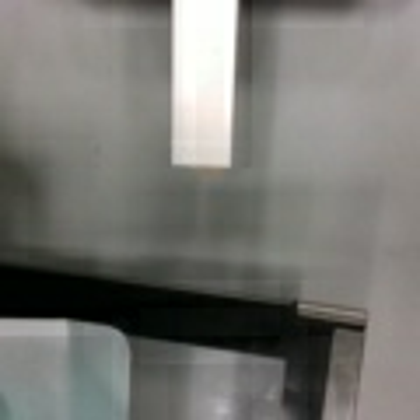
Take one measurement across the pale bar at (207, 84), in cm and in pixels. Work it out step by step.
Physical size: about 1.9 cm
Edges: (173, 84), (232, 84)
Apparent size = 232 - 173 = 59 px
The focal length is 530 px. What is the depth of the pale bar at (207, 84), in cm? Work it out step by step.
Distance from the camera = focal length * physical size / apparent size = 530 * 1.9 / 59 = 17.1 cm
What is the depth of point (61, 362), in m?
0.19
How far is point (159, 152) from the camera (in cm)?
24.7
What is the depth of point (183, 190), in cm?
25.0
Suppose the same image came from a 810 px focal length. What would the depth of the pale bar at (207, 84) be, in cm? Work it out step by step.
Distance from the camera = focal length * physical size / apparent size = 810 * 1.9 / 59 = 26.1 cm
